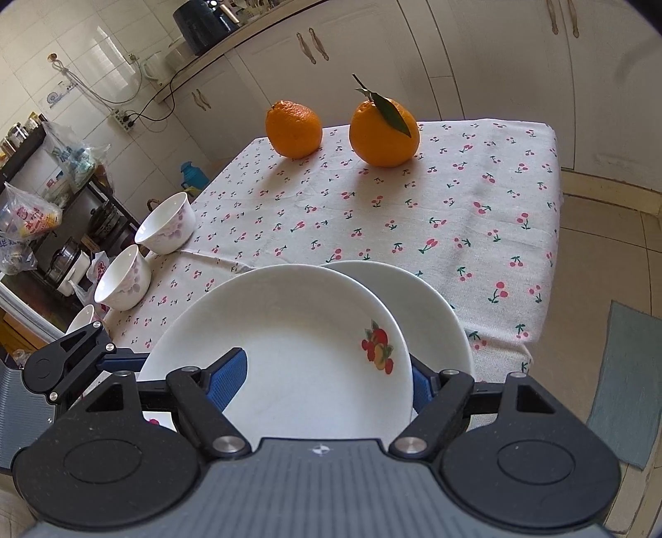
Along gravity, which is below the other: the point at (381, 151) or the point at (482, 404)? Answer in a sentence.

It's the point at (381, 151).

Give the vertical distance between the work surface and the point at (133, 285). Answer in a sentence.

Its height is 3.3 cm.

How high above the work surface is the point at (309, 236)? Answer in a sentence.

It's 0.0 cm up.

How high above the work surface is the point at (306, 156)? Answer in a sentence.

Its height is 0.0 cm.

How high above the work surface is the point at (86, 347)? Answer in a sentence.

It's 10.9 cm up.

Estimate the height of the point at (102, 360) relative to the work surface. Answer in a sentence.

Its height is 9.9 cm.

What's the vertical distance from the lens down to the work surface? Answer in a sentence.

The camera is at 19.2 cm.

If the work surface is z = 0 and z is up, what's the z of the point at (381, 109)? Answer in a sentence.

It's 7.5 cm up.

